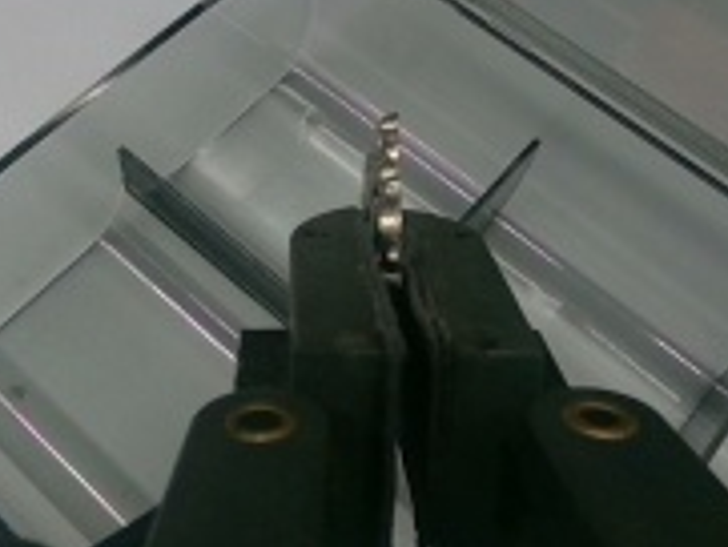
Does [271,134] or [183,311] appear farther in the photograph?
[271,134]

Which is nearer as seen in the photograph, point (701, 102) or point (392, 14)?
point (392, 14)

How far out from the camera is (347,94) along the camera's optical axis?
0.21 meters

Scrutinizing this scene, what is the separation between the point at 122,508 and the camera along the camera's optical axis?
0.16 m

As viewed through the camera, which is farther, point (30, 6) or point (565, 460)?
point (30, 6)

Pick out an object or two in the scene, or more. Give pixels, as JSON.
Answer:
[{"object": "clear grey plastic box", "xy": [58, 311]}]

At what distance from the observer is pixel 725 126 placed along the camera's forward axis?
0.732ft

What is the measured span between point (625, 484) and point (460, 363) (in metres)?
0.02

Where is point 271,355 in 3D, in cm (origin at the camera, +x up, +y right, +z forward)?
(-0.8, -1.0, 8.9)

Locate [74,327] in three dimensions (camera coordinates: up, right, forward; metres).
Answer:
(-0.011, -0.060, 0.177)

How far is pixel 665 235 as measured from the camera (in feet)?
0.67

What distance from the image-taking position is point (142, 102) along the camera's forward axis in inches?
6.45

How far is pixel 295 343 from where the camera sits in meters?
0.08

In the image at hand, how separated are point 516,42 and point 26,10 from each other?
0.12m

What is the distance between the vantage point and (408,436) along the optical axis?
3.52 inches

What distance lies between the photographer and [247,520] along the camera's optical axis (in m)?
0.06

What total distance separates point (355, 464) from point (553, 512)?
2.0 centimetres
